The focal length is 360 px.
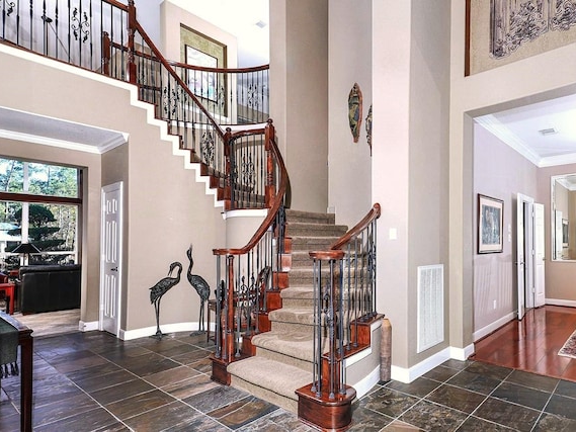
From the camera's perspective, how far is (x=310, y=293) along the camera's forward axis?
370 centimetres

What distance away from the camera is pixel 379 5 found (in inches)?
146

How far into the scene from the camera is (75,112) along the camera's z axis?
4480 millimetres

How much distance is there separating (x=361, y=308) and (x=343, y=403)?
3.57 ft

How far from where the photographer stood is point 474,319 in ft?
15.3

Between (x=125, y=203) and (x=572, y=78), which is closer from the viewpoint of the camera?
(x=572, y=78)

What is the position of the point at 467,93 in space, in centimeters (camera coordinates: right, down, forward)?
(198, -135, 396)

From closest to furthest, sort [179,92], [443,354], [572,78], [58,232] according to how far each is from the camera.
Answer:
1. [572,78]
2. [443,354]
3. [179,92]
4. [58,232]

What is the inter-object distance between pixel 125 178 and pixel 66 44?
18.5 feet

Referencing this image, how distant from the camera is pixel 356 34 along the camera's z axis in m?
5.24

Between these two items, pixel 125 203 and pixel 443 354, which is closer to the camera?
pixel 443 354

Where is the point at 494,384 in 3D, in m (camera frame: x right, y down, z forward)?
(1.90, 1.56, 3.29)

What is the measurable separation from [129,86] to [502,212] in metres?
5.84

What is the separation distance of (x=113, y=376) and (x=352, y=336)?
236 centimetres

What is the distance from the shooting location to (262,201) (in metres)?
5.77

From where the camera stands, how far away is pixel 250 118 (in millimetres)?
10871

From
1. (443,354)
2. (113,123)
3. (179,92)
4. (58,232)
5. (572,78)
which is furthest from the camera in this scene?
(58,232)

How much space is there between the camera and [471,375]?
352 centimetres

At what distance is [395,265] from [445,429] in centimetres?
138

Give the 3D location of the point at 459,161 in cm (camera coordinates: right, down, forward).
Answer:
(192, -61, 402)

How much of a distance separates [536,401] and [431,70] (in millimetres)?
3231

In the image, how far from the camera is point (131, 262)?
4.93m

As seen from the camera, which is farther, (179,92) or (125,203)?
(179,92)
